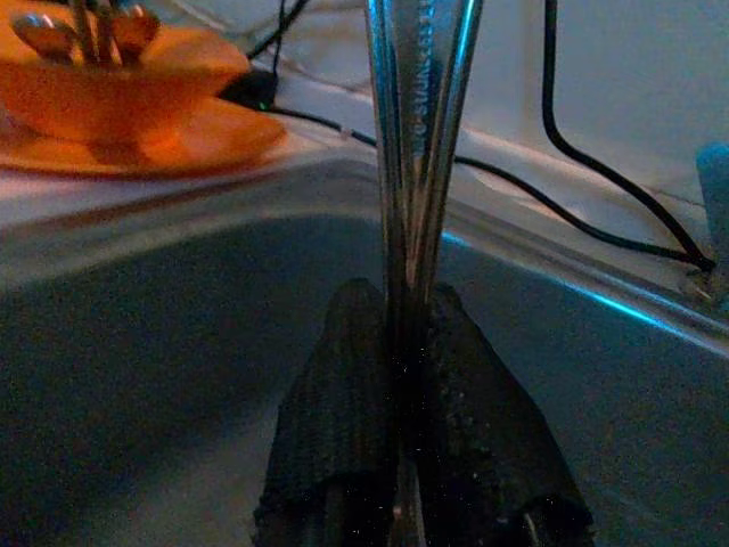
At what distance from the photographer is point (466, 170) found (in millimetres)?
358

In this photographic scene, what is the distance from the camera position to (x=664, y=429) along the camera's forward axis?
0.248m

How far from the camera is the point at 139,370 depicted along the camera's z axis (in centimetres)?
22.1

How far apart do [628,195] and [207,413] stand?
297 mm

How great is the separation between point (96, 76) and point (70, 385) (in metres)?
0.140

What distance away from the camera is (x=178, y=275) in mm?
221

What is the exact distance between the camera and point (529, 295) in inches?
10.56

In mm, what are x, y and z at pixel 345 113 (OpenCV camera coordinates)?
(-15, -134, 401)

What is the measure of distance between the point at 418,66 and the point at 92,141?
0.259 meters

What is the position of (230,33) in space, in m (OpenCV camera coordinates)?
(-0.126, -0.223, 0.437)

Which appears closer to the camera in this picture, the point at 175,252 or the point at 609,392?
the point at 175,252

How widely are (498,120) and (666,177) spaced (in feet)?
0.386

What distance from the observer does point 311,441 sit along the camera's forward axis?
0.060 m

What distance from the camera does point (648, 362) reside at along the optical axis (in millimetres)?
245

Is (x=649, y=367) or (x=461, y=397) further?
(x=649, y=367)

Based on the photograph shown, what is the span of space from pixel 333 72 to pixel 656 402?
0.348 m

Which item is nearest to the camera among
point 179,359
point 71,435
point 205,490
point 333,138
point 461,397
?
point 461,397

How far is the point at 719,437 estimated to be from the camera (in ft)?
0.768

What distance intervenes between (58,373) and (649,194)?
1.112 ft

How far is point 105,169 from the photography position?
23.6cm

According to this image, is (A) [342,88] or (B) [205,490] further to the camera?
(A) [342,88]

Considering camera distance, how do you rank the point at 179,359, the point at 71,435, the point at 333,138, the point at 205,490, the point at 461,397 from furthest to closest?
the point at 333,138, the point at 205,490, the point at 179,359, the point at 71,435, the point at 461,397

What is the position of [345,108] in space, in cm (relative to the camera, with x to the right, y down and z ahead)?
(-1.5, -13.8, 40.2)
